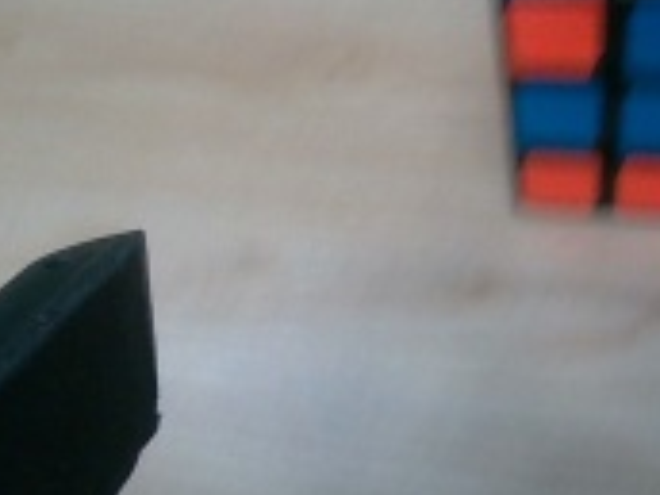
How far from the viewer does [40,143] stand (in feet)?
0.717

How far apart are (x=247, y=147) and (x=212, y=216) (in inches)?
0.81

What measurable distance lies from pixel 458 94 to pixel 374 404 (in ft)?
0.261

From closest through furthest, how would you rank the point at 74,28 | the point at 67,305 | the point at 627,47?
the point at 67,305 < the point at 627,47 < the point at 74,28

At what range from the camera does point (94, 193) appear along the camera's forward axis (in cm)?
20.3

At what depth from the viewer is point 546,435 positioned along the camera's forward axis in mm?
140

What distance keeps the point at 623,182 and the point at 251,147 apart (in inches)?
3.42

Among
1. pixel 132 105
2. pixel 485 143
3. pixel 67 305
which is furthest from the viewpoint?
pixel 132 105

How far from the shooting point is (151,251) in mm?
188

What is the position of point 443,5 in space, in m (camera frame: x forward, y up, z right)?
(0.213, 0.062, 0.029)

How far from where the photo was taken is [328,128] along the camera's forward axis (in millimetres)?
197

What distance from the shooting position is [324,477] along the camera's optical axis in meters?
0.146

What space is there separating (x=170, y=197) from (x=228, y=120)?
2.5cm

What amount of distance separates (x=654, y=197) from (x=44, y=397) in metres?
0.121

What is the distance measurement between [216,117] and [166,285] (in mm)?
49

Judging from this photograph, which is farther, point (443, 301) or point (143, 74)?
point (143, 74)

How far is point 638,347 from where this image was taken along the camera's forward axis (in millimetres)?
145

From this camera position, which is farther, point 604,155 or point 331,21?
point 331,21

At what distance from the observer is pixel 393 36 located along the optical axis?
21.0cm

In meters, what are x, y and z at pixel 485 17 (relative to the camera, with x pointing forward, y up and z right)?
(0.206, 0.058, 0.039)

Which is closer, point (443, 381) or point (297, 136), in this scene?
point (443, 381)

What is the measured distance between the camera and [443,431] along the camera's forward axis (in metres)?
0.145

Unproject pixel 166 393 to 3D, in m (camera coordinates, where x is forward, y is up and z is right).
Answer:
(0.165, -0.028, -0.031)
